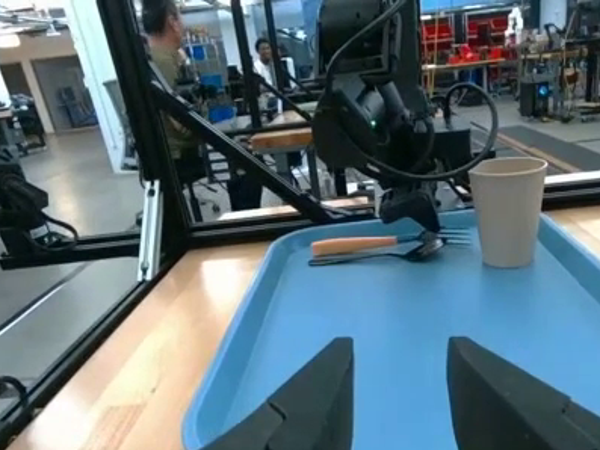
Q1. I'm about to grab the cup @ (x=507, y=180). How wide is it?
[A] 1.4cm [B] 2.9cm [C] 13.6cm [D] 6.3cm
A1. D

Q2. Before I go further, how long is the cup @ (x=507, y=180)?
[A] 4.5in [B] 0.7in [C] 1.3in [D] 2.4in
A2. A

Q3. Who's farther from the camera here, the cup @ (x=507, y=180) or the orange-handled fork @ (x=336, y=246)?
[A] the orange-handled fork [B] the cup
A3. A

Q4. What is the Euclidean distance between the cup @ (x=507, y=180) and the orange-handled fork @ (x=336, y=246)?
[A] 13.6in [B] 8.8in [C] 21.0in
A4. B

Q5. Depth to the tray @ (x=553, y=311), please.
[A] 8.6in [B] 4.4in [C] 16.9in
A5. C

